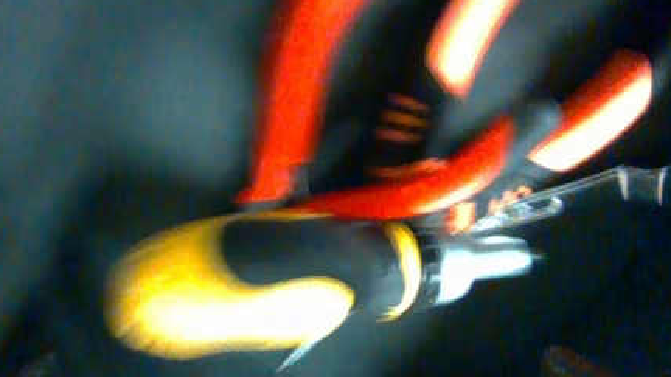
The camera depth at the surface at (601, 236) is 18.9 cm.
Between the surface at (87, 92) and the surface at (16, 261), the one lying at greater depth is the surface at (16, 261).
Straight-line distance, the surface at (375, 239) to the surface at (16, 261): 14.8 cm.
The depth of the surface at (95, 86) is 16.3 cm.
Of the surface at (154, 233) and the surface at (375, 239), the shallower in depth is the surface at (375, 239).
In the real scene, the surface at (87, 92) and the surface at (95, 86) are separated by 0.4 cm, point to point.
Measured from the camera, the surface at (445, 151) is 14.9 cm away.
